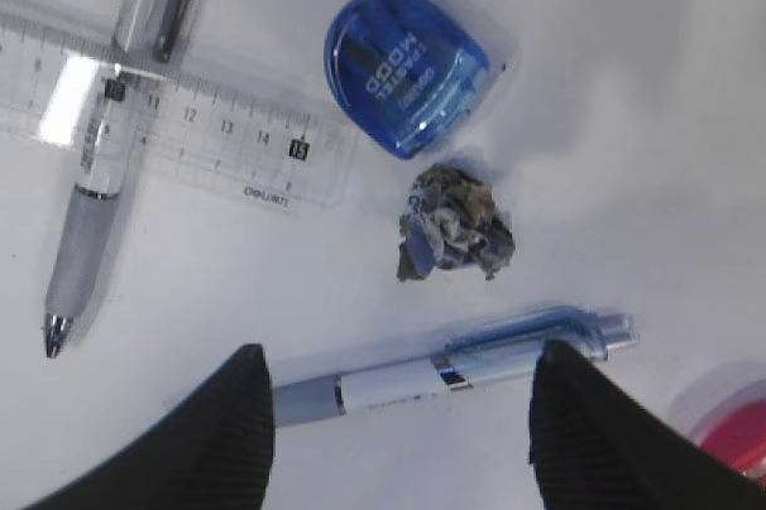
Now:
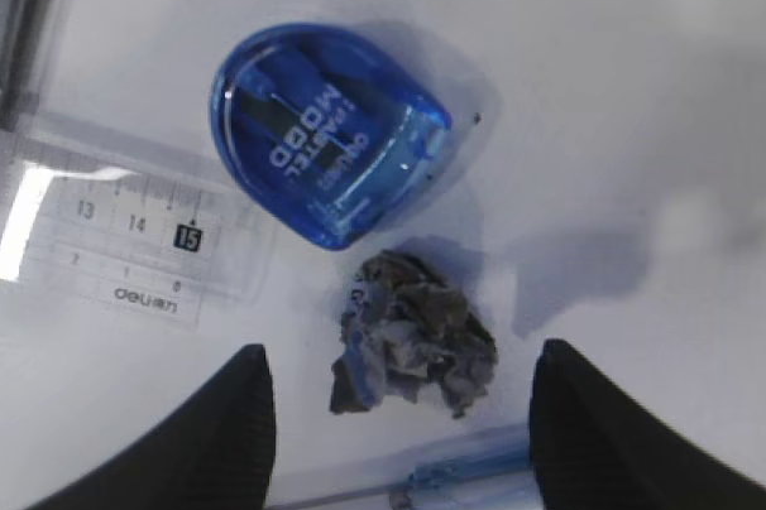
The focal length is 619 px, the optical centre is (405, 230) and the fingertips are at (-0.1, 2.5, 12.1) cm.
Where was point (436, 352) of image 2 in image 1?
[474, 234]
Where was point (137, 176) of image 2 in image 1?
[264, 102]
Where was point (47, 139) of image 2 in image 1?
[200, 73]
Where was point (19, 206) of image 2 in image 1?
[180, 123]
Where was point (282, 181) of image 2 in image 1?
[371, 104]
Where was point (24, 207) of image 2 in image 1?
[183, 124]
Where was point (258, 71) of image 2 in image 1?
[360, 22]
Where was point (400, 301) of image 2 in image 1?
[449, 198]
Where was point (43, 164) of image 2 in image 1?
[198, 92]
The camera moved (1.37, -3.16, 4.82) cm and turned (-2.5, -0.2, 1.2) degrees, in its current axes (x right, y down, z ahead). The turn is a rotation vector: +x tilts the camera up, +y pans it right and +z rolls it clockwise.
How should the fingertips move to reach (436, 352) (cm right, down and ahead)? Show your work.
Match in image 1: (474, 234)
Lens distortion: small
Corrected for the turn = (474, 234) rotated by (2.5, 0.2, -1.2) degrees = (476, 206)
Parallax in y = 206 - 352 = -146 px
Pixels from centre = 206 - 230 = -24 px
Depth = (focal length × move down - pixels from centre × move ahead) / parallax = (619 × (-3.16) - (-24) × 4.82) / (-146) = (-1956.04 - (-115.68)) / (-146) = -1840.36 / (-146) = 12.6 cm
Right of the camera = (x - centre x) × depth / focal length = (436 - 405) × 12.6 / 619 = 0.6 cm
Down from the camera = (y - centre y) × depth / focal length = (352 - 230) × 12.6 / 619 = 2.5 cm
From the fingertips = (right, down, depth) - fingertips = (0.6, 2.5, 12.6) - (-0.1, 2.5, 12.1) = (0.7, 0.0, 0.5) cm
Between the fingers? yes
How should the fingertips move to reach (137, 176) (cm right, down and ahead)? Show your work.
Match in image 1: (264, 102)
Lens distortion: small
Corrected for the turn = (264, 102) rotated by (2.5, 0.2, -1.2) degrees = (262, 77)
Parallax in x = 262 - 137 = 125 px
Pixels from centre = 262 - 405 = -143 px
Depth = (focal length × move right - pixels from centre × move ahead) / parallax = (619 × 1.37 - (-143) × 4.82) / 125 = (848.03 - (-689.26)) / 125 = 1537.29 / 125 = 12.3 cm
Right of the camera = (x - centre x) × depth / focal length = (137 - 405) × 12.3 / 619 = -5.3 cm
Down from the camera = (y - centre y) × depth / focal length = (176 - 230) × 12.3 / 619 = -1.1 cm
From the fingertips = (right, down, depth) - fingertips = (-5.3, -1.1, 12.3) - (-0.1, 2.5, 12.1) = (-5.2, -3.6, 0.2) cm
Between the fingers? no
